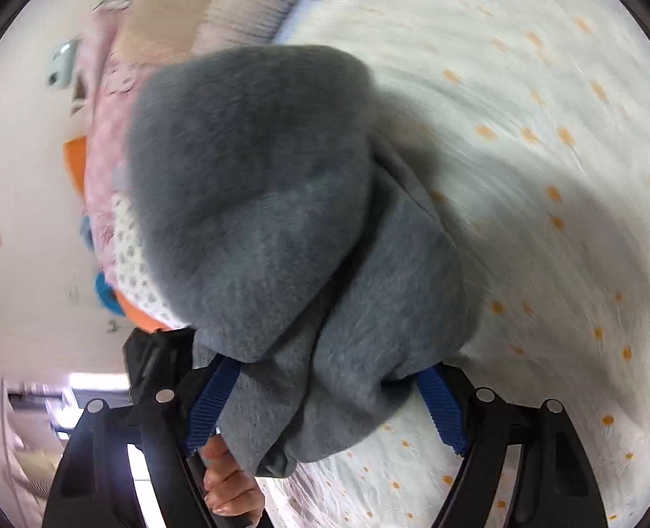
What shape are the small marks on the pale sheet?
They are small, roundish spots.
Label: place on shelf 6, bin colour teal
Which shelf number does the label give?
Shelf 6
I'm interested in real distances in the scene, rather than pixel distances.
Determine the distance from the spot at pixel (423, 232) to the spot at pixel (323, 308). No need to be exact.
46 millimeters
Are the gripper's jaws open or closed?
Open, with fabric between them
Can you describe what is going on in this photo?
A black gripper with blue pads is at a bundle of soft grey fabric above a pale sheet with orange spots. Part of a hand shows near the bottom, and more patterned and coloured fabrics are piled at the upper left.
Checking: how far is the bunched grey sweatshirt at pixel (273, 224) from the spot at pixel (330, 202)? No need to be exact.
20 millimeters
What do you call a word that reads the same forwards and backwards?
It is called a palindrome.
